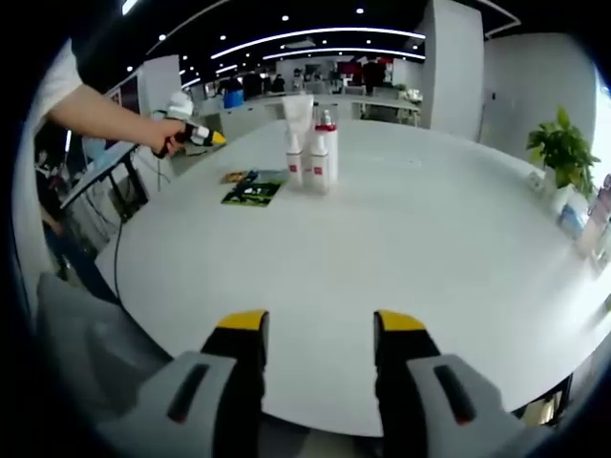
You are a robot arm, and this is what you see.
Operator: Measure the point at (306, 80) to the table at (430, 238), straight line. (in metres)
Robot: 5.759
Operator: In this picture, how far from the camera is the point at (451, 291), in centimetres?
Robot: 20.9
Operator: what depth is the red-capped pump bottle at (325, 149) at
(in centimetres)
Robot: 33.8
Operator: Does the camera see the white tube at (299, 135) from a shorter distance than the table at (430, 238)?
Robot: No.
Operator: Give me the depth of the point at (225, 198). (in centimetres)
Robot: 39.9
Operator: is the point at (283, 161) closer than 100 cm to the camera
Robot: Yes.
